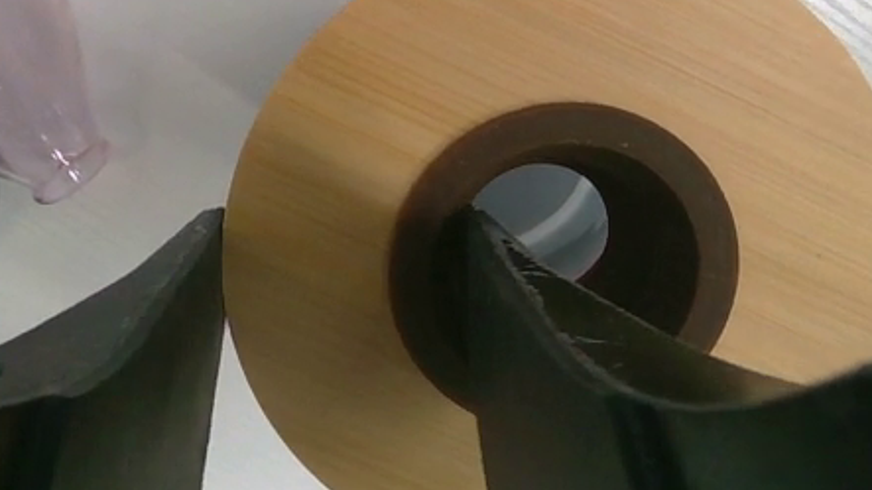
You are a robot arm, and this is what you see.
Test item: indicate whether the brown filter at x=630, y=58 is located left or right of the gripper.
right
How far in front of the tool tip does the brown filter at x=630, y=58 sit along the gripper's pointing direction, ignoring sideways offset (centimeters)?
0.9 centimeters
